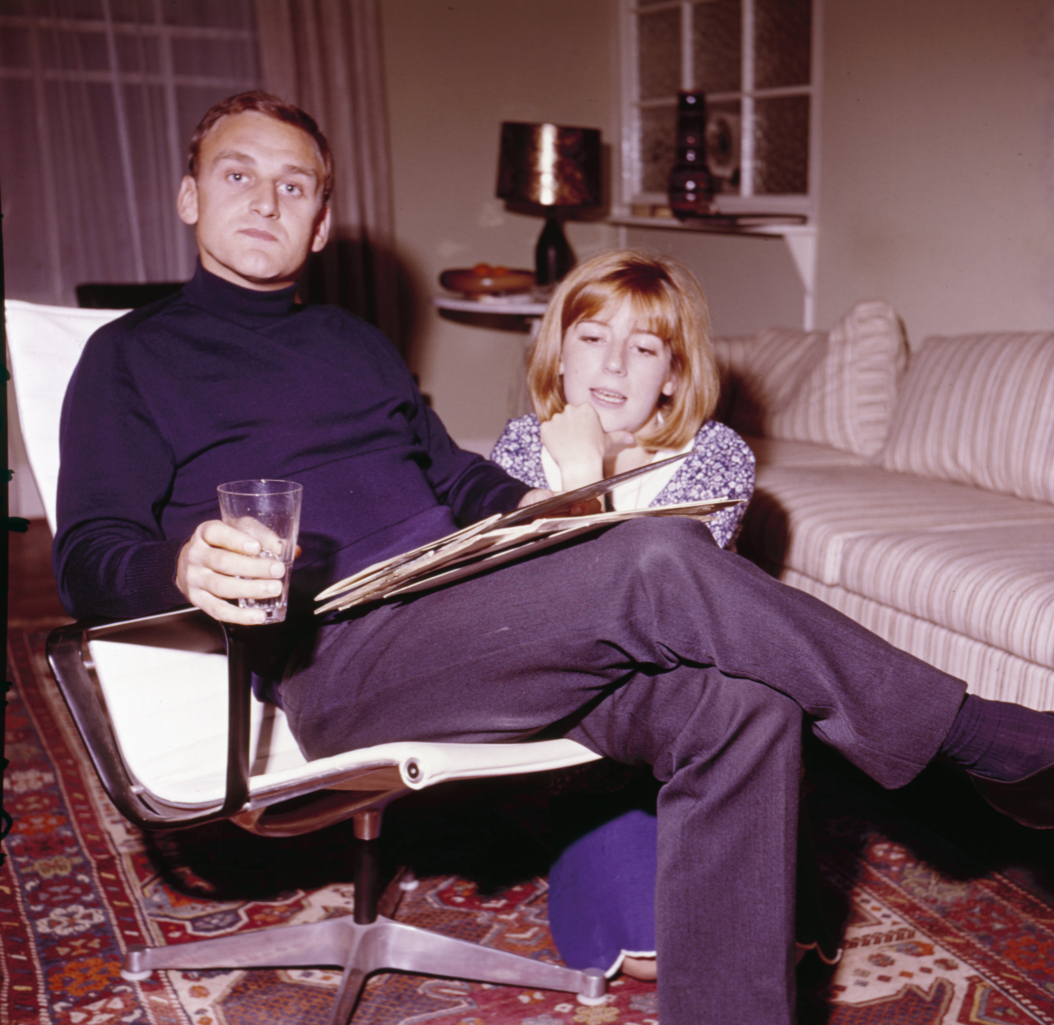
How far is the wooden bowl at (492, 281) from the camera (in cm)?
402.3
